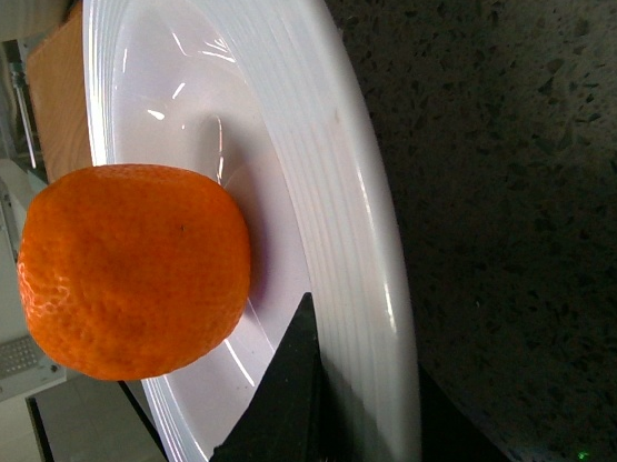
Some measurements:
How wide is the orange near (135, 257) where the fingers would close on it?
6.5 centimeters
